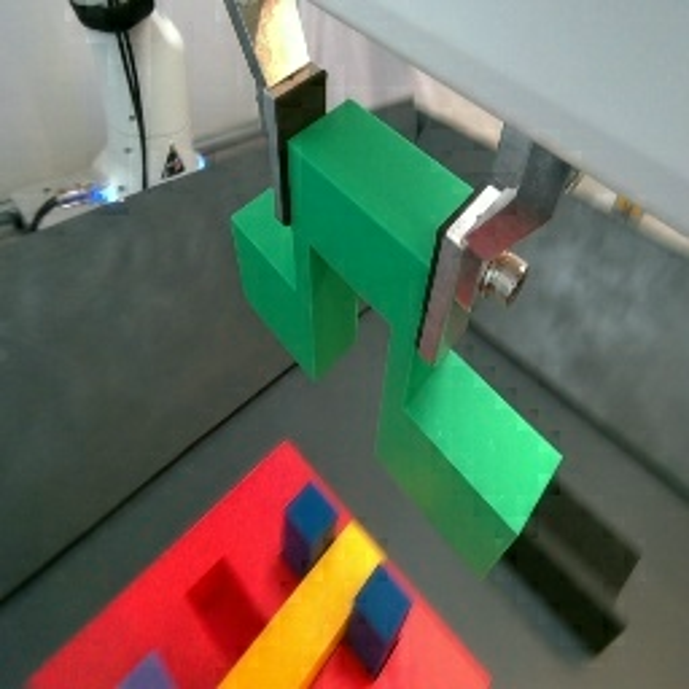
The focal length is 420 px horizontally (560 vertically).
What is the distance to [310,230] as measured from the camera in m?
0.156

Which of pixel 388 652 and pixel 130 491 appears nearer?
pixel 388 652

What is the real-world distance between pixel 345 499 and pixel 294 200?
1.101ft

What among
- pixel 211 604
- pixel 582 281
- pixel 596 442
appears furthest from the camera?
pixel 582 281

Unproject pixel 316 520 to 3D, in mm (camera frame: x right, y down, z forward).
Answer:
(-15, 95, 308)

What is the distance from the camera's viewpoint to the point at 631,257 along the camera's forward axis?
1.860ft

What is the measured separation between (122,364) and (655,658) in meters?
0.549

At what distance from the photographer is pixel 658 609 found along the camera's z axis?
42.0 centimetres

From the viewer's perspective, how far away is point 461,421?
0.159 metres

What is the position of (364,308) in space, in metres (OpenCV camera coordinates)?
(0.042, -0.044, 0.630)

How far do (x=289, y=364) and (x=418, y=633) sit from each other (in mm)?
288

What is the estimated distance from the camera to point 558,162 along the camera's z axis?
3.34 inches

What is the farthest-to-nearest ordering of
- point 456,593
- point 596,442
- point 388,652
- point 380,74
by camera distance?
point 380,74
point 596,442
point 456,593
point 388,652

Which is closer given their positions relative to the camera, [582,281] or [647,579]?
[647,579]

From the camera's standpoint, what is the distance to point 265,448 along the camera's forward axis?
472mm

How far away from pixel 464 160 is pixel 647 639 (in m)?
0.529

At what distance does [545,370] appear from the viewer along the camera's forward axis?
0.590 metres

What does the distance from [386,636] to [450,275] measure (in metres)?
0.221

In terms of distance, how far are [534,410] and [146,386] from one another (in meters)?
0.477

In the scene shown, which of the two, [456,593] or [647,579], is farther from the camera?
[647,579]

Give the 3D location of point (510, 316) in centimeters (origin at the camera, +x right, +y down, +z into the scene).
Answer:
(25.6, -3.5, 62.0)

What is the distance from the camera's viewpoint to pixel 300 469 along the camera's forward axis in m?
0.396

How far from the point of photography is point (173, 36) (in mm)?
518
